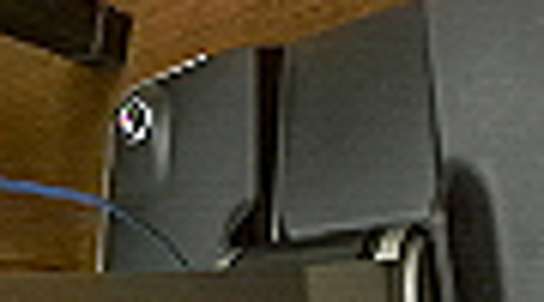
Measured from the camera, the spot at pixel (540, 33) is 42.1 cm away.
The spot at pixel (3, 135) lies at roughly 105.1 cm from the camera.
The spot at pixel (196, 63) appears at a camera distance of 64.6 cm.
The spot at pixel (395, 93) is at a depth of 52.4 cm.
